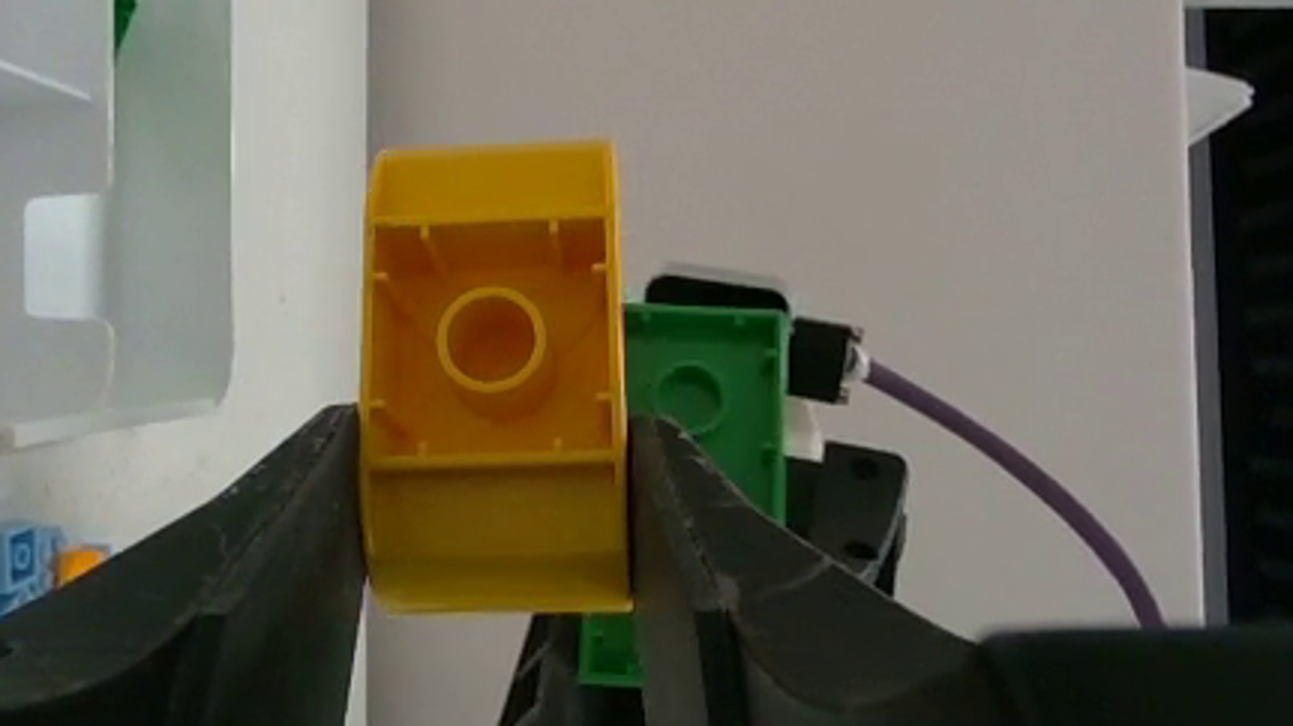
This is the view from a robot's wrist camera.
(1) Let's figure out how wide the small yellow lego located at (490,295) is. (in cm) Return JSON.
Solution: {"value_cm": 3.1}
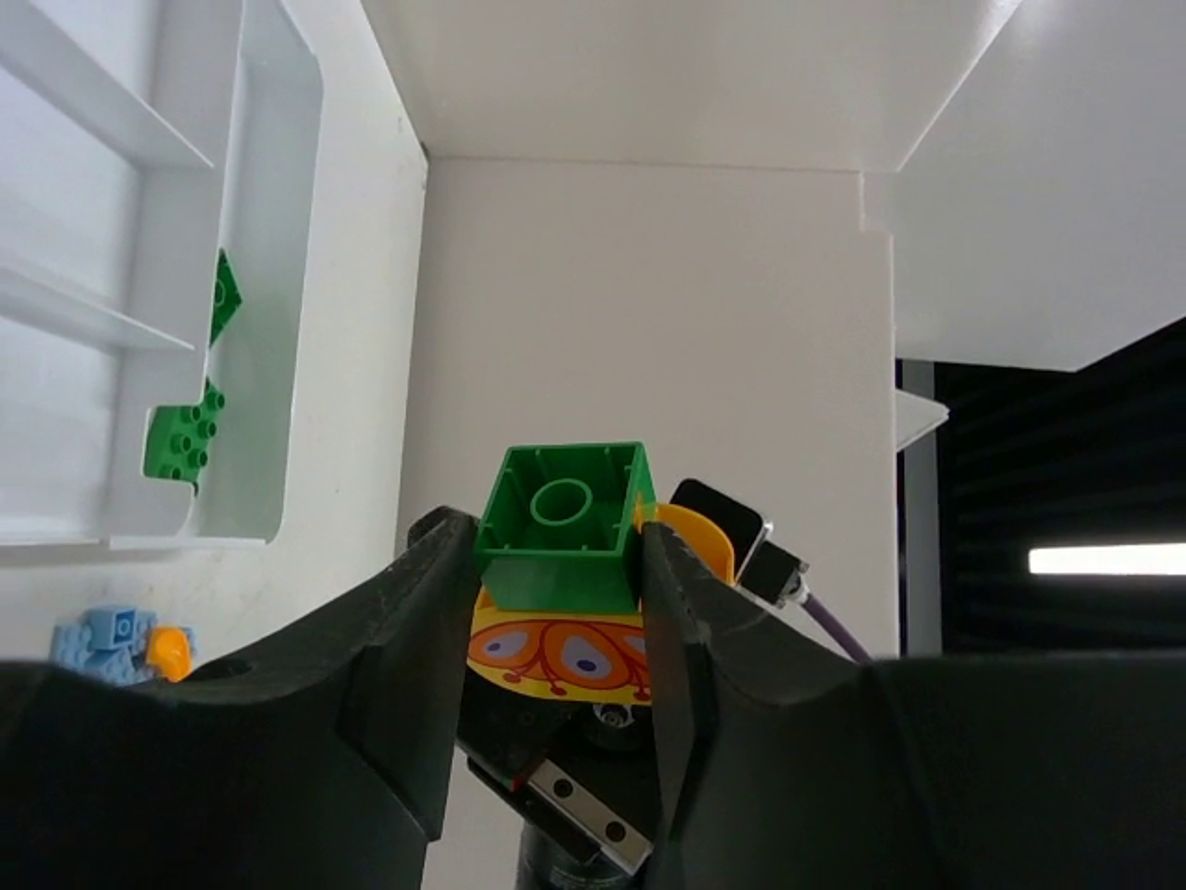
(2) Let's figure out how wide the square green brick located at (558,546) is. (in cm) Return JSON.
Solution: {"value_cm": 3.1}
